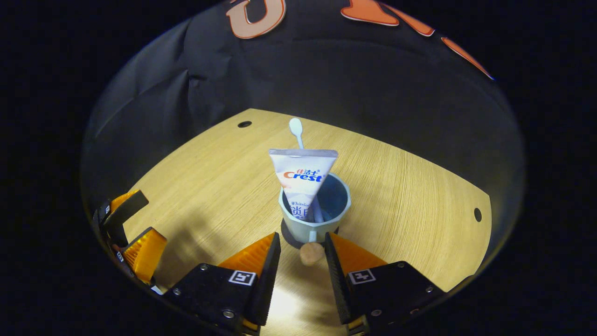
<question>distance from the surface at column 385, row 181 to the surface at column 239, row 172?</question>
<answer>320 millimetres.</answer>
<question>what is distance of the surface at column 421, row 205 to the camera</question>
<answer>222 millimetres.</answer>
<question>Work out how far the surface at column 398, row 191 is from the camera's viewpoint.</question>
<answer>256 millimetres.</answer>
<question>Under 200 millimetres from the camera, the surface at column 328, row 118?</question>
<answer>No.</answer>
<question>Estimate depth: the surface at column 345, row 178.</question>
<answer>297 millimetres.</answer>
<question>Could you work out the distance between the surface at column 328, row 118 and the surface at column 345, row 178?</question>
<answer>242 millimetres.</answer>
